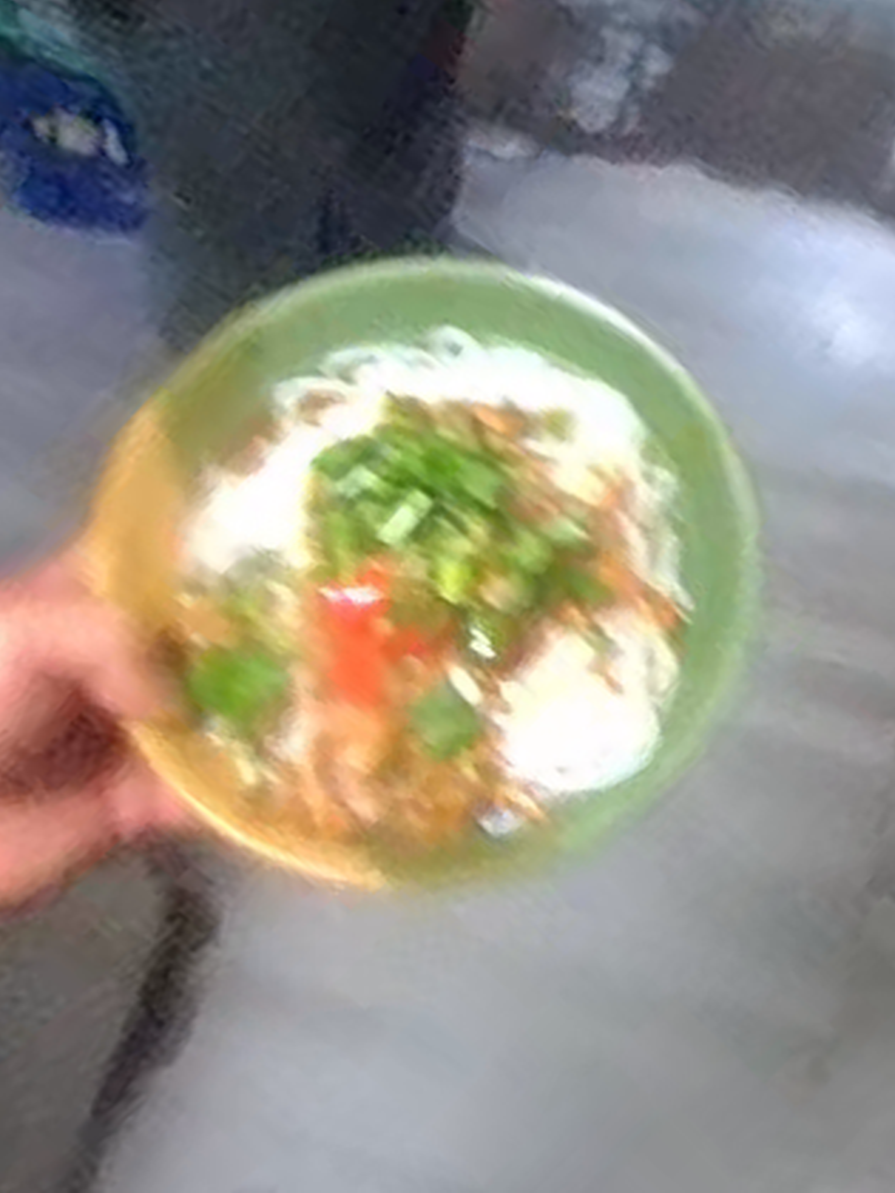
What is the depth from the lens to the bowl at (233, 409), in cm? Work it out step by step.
Edges: (89, 572), (762, 572)
True span parallel to the image plane ≈ 19.4 cm
Apparent span = 762 − 89 = 673 px
Focal length ≈ 1580 px
Depth = focal length × true span ÷ apparent span = 1580 × 19.4 ÷ 673 = 45.5 cm
